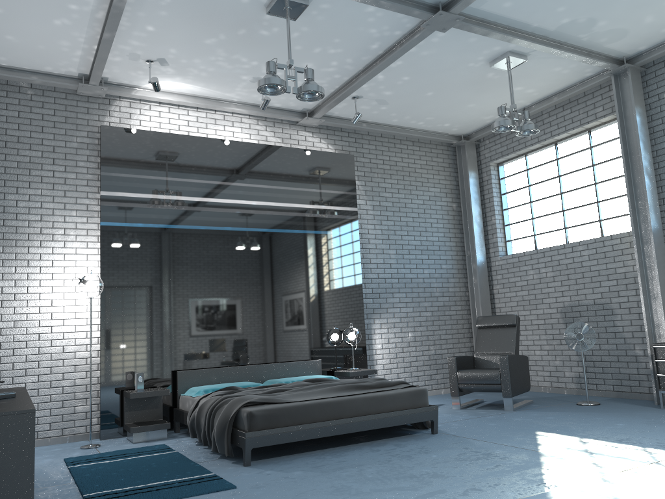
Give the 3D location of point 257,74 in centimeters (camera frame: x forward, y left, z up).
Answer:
(668, 87, 203)

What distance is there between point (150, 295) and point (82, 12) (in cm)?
302

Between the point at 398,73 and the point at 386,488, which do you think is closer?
the point at 386,488

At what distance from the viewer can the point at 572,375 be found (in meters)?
7.68

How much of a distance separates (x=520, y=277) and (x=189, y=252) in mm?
4780

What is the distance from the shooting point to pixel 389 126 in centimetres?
857

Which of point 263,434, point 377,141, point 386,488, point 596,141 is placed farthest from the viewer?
point 377,141

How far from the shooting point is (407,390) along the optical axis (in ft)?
17.6

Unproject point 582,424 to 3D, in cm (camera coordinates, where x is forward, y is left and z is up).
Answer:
(544, -236, -165)

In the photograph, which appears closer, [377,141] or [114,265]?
[114,265]

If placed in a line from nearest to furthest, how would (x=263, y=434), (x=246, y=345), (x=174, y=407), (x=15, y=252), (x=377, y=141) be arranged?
(x=263, y=434) < (x=15, y=252) < (x=174, y=407) < (x=246, y=345) < (x=377, y=141)

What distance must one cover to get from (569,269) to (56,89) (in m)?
6.79

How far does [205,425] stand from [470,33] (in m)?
4.69

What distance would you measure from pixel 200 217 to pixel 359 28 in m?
2.90

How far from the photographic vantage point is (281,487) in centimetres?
380

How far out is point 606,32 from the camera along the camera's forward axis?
617 cm

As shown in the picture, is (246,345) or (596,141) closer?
(246,345)

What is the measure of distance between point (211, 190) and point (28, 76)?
90.8 inches

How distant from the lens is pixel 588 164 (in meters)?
7.76

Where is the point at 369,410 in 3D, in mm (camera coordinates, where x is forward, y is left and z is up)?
(5089, -324, -1420)

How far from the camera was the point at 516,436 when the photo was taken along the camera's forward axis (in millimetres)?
5062

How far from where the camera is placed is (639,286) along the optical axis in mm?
6570

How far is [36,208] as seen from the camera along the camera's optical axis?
20.6 ft
